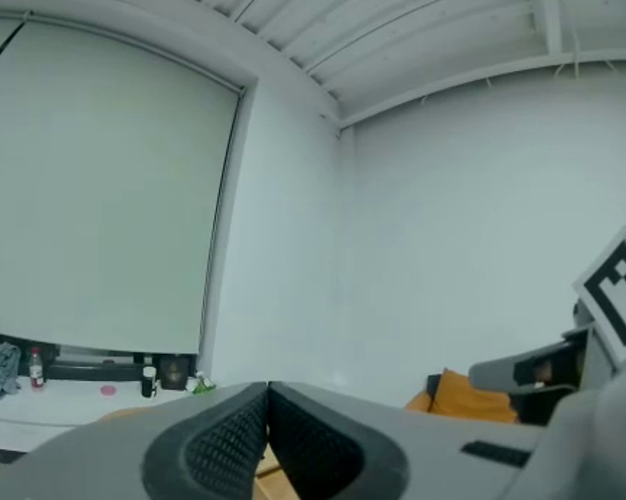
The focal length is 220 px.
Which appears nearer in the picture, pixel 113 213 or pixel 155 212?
pixel 113 213

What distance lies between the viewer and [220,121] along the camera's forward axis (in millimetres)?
1321

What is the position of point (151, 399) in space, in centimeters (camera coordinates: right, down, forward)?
(-80.0, 77.6, 77.3)

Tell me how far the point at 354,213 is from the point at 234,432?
6.280 ft

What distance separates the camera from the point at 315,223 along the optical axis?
1.707 m

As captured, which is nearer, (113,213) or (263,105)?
(113,213)

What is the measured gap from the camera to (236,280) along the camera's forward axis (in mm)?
1171

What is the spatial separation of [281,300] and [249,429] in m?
1.377

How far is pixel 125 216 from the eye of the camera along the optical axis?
34.15 inches

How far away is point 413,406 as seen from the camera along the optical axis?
1007 millimetres

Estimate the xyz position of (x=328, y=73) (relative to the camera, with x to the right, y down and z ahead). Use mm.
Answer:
(191, -1481, 1626)

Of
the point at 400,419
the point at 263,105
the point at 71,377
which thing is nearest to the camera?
the point at 400,419

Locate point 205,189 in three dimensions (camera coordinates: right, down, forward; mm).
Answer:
(-643, -388, 1212)

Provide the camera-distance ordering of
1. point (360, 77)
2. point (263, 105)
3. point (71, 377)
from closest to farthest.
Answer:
point (71, 377) → point (263, 105) → point (360, 77)

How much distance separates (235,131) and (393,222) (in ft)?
4.332

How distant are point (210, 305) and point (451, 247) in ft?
5.115

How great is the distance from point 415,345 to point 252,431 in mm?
1612

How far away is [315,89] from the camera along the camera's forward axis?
1724 mm

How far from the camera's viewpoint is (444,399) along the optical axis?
3.447ft

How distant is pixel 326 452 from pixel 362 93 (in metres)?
2.308

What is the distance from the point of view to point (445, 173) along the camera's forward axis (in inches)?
58.81

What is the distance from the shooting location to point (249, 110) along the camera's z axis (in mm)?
1332

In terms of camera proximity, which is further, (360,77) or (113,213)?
(360,77)
